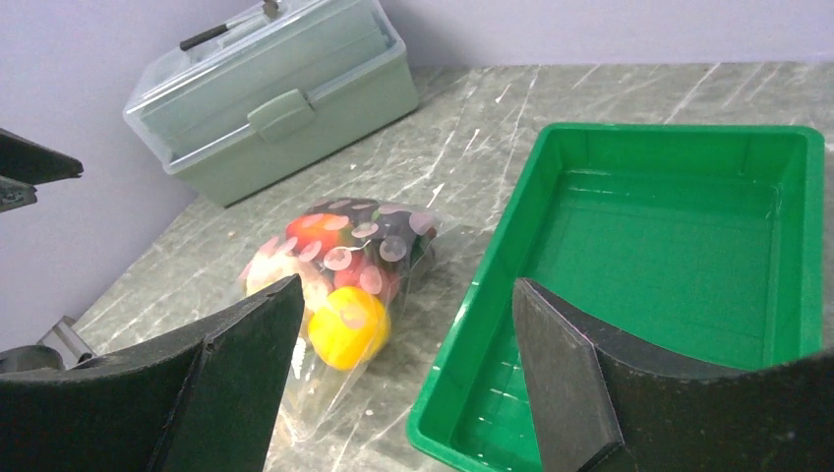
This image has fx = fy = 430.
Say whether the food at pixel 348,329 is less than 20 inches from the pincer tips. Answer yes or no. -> Yes.
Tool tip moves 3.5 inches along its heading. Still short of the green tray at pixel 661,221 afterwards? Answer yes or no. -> Yes.
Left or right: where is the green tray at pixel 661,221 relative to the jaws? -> Right.
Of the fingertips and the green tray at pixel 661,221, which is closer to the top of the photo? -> The green tray at pixel 661,221.
